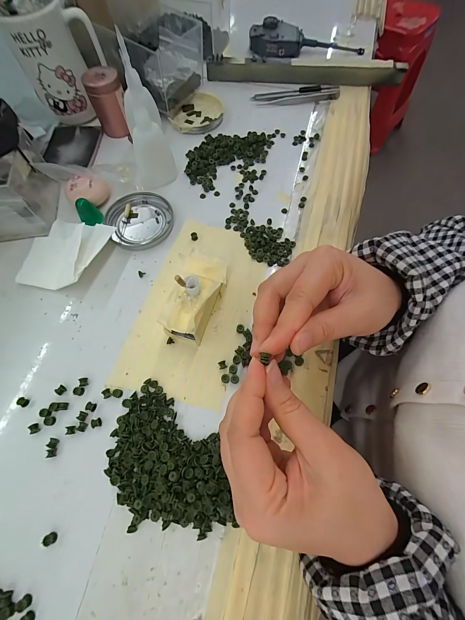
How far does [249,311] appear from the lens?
0.272m

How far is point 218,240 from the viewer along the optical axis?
30.9 centimetres

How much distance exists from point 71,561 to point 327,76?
629mm

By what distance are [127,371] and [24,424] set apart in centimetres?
9.4

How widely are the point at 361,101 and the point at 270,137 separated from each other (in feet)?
0.533

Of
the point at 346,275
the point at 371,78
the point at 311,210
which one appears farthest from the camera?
the point at 371,78

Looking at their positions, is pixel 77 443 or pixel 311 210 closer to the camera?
pixel 77 443

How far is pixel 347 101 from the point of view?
15.77 inches

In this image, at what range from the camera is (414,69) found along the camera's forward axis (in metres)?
1.238

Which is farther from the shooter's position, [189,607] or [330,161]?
[330,161]

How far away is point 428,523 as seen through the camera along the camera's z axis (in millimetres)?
145

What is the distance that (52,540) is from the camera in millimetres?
199

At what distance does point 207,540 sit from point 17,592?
137 mm

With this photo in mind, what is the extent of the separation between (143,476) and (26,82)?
49.0 centimetres

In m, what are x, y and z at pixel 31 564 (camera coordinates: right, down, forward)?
(-0.147, 0.187, 0.197)

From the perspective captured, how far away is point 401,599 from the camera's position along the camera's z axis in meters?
0.122

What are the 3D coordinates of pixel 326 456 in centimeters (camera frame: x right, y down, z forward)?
(5.0, 7.8, 14.4)

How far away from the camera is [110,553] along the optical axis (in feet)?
0.647

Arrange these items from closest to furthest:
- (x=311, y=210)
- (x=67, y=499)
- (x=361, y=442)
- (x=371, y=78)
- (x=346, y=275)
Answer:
1. (x=346, y=275)
2. (x=67, y=499)
3. (x=361, y=442)
4. (x=311, y=210)
5. (x=371, y=78)

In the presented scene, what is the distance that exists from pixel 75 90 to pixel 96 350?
0.353 meters

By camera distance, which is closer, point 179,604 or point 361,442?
point 179,604

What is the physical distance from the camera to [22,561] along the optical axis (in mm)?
198

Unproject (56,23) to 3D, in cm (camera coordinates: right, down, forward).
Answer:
(-20.4, -33.2, 31.1)
